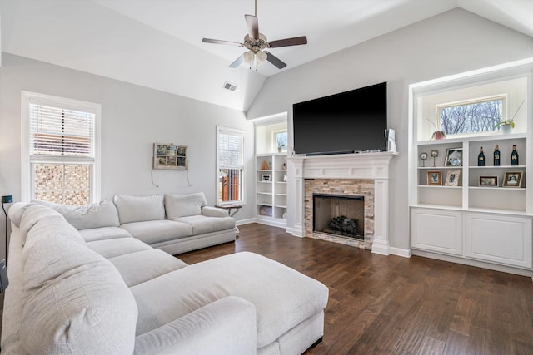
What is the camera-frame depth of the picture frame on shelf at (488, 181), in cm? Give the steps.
Opposite edges: (479, 181), (497, 181)
True size across the view ~ 26.5 cm
Size in pixels = 497 - 479 = 18 px
Focal length ~ 240 px
Distance from the camera = focal length * true size / size in pixels = 240 * 26.5 / 18 = 353.3 cm
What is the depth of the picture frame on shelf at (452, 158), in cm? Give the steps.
Opposite edges: (453, 148), (453, 166)
True size across the view ~ 27.5 cm
Size in pixels = 166 - 148 = 18 px
Distance from the camera = focal length * true size / size in pixels = 240 * 27.5 / 18 = 366.7 cm
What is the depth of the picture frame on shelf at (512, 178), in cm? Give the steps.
Opposite edges: (503, 179), (522, 179)
True size across the view ~ 24.6 cm
Size in pixels = 522 - 503 = 19 px
Distance from the camera = focal length * true size / size in pixels = 240 * 24.6 / 19 = 310.7 cm
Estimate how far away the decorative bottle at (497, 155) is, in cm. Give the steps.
Opposite edges: (496, 144), (496, 166)
True size across the view ~ 29.8 cm
Size in pixels = 166 - 144 = 22 px
Distance from the camera = focal length * true size / size in pixels = 240 * 29.8 / 22 = 325.1 cm
